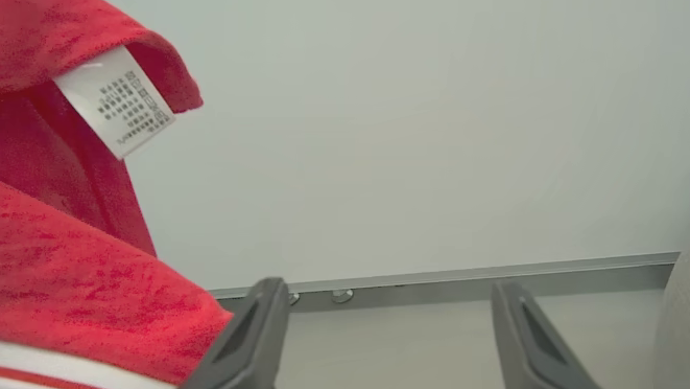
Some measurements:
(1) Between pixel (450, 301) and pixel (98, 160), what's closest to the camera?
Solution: Pixel (98, 160) is closer.
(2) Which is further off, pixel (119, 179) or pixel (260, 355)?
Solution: Pixel (119, 179) is further.
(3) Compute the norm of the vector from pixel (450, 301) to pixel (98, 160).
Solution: Best guess: 69.6 centimetres.
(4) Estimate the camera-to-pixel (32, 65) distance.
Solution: Close to 16.7 centimetres.
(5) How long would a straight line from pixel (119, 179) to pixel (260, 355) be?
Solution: Best guess: 15.2 centimetres.
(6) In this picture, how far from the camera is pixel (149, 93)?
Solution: About 18.7 centimetres from the camera.
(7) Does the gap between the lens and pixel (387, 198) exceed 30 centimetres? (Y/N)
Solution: Y
